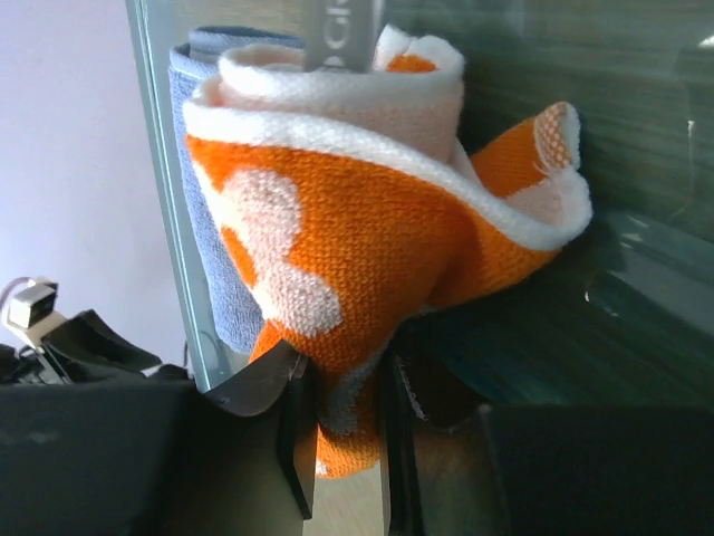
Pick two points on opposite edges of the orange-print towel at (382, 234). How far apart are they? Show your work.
Real span ≈ 7.7 cm
Opposite edges: (242, 277), (578, 175)
Span in the image = √((578 - 242)² + (277 - 175)²) = 351 px
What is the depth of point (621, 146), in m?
0.086
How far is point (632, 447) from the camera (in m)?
0.032
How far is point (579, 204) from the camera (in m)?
0.088
